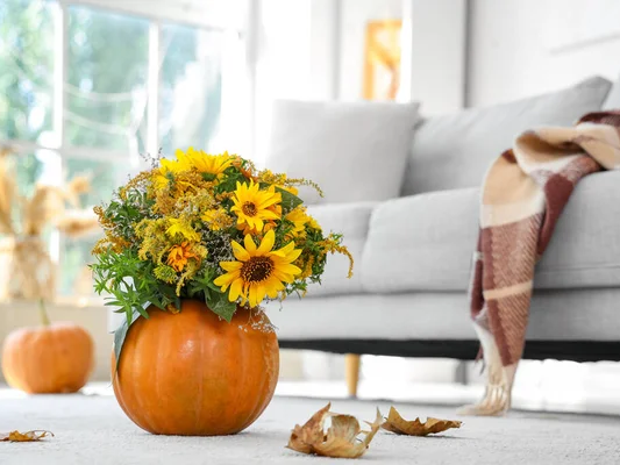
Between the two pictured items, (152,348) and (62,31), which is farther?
(62,31)

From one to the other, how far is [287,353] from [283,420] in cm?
279

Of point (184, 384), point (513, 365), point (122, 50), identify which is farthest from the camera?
point (122, 50)

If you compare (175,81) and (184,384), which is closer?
(184,384)

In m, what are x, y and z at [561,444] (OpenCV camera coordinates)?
(0.36, 0.30, 1.36)

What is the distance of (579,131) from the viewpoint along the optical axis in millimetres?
2157

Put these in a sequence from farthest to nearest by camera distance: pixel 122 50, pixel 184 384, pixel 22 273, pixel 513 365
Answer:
pixel 122 50 > pixel 22 273 > pixel 513 365 > pixel 184 384

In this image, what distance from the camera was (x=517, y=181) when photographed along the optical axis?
2.17 metres

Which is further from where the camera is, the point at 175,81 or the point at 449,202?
the point at 175,81

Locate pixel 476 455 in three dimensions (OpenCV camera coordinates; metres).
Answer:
(0.21, 0.28, 1.20)

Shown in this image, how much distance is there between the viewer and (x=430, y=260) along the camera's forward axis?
7.55ft

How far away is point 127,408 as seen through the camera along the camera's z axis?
1.40 meters

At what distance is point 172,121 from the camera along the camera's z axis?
4.79 meters

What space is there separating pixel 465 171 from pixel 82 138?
2.06 m

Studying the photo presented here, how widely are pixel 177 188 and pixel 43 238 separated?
120 inches

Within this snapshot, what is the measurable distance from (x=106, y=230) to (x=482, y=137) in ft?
6.48

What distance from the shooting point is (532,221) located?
204 cm

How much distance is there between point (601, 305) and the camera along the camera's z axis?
200 centimetres

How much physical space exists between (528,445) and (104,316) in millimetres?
2977

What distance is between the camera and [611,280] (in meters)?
1.95

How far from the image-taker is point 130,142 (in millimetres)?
4616

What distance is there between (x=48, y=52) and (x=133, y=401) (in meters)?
3.35

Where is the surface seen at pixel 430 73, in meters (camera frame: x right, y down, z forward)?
(0.60, -0.79, 4.81)
